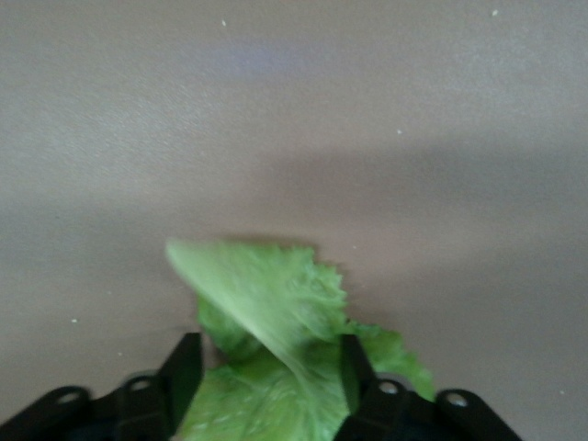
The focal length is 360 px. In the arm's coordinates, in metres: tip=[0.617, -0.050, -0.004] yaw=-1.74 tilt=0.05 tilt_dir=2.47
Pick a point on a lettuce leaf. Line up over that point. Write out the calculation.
Lettuce leaf: pixel (276, 313)
Spot straight below the gripper: (273, 351)
Error right in the picture: about 0.003 m
Error up in the picture: about 0.029 m
Picture right, in the arm's axes = (cos(yaw), sin(yaw)) = (cos(-1.74), sin(-1.74)) = (-0.168, -0.986)
Picture up, in the arm's axes = (-sin(yaw), cos(yaw)) = (0.986, -0.168)
Move = error right * picture right + error up * picture up = 0.003 * (-0.168, -0.986) + 0.029 * (0.986, -0.168) = (0.028, -0.008) m
Goal = tip + move = (0.617, -0.050) + (0.028, -0.008) = (0.645, -0.058) m
Length of the move = sqrt(0.028^2 + (-0.008)^2) = 0.029 m
Lined up before the move (within 0.02 m)? 0.029 >= 0.02, so no
